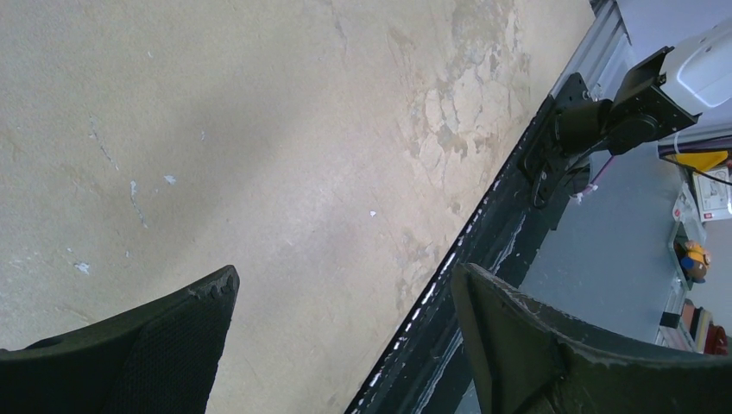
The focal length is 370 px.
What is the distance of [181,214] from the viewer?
248 millimetres

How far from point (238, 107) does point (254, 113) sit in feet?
0.039

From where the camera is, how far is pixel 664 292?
0.709 m

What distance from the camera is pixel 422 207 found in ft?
1.219

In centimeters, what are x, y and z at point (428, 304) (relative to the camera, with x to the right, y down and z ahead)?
(5.7, 9.3, 37.1)

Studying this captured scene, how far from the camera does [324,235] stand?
30.9cm

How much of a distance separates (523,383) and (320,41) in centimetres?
29.4

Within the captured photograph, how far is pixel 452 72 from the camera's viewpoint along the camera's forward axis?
15.70 inches

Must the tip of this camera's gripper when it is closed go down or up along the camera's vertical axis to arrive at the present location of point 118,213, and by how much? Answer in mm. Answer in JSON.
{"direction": "up", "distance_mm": 23}

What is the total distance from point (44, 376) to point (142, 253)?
0.197 metres

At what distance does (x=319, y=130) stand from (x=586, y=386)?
0.272 meters

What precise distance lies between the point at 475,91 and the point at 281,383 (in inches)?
13.92

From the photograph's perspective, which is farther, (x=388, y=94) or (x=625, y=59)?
(x=625, y=59)

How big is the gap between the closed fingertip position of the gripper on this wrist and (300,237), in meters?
0.157

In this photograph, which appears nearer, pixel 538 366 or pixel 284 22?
pixel 538 366

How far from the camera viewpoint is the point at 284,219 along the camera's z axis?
0.947ft

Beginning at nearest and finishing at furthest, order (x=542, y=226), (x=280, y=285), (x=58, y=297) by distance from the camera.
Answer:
(x=58, y=297), (x=280, y=285), (x=542, y=226)

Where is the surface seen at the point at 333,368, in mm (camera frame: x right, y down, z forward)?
(-32, 134, 312)

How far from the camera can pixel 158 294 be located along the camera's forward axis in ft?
0.784

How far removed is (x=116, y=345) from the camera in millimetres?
77

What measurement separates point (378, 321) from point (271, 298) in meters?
0.106

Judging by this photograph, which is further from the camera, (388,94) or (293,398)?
(388,94)

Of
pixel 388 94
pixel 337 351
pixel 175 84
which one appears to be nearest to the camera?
pixel 175 84

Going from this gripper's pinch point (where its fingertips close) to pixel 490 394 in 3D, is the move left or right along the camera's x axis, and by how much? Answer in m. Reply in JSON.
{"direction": "right", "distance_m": 0.046}

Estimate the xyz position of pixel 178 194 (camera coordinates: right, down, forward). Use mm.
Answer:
(-129, -11, 246)

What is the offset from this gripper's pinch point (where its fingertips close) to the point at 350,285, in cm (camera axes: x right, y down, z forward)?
(-1.1, 4.0, 17.4)

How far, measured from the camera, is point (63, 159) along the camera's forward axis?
0.212 m
